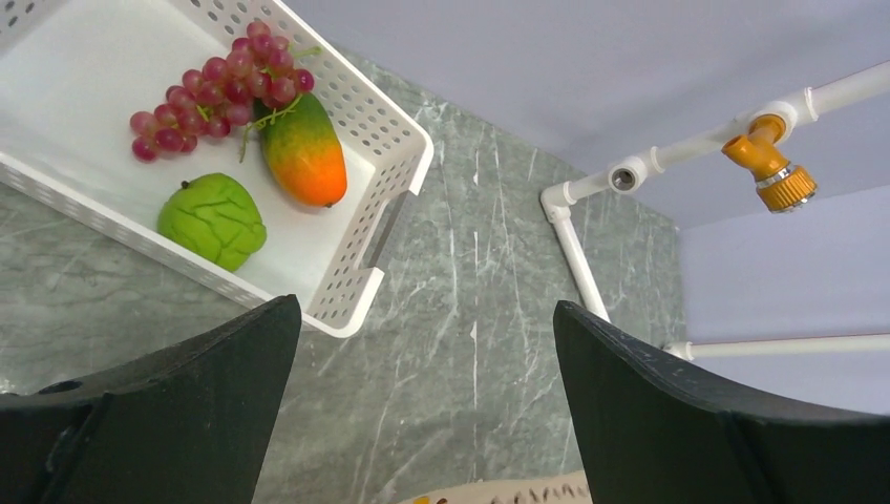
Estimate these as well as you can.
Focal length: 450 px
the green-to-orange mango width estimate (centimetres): 6.3
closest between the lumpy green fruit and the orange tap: lumpy green fruit
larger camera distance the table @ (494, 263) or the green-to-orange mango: table
